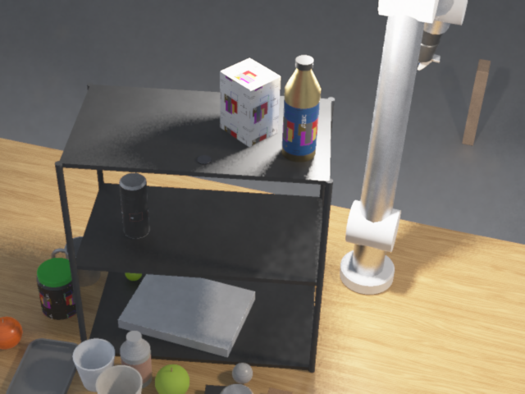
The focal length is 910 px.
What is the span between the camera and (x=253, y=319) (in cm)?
201.9

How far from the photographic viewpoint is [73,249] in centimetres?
174.7

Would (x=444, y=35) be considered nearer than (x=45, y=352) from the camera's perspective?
No

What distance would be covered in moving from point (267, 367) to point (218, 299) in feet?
0.651

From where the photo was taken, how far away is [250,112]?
1.622m

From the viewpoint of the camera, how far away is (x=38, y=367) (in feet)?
6.258

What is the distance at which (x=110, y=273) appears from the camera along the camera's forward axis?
2.119 meters

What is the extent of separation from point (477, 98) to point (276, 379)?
1959 mm

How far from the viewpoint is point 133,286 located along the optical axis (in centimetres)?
209.0

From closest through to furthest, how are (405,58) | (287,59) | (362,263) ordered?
(405,58)
(362,263)
(287,59)

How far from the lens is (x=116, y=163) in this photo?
1.622 m

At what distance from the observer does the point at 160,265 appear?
178.4 cm

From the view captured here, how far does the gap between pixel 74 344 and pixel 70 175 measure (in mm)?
611

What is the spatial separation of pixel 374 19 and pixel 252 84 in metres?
2.986

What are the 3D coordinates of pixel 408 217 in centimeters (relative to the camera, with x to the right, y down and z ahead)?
(52.8, 7.6, 330.4)

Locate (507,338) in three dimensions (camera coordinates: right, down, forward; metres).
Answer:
(0.540, 0.312, 2.009)

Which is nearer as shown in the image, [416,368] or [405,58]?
[405,58]
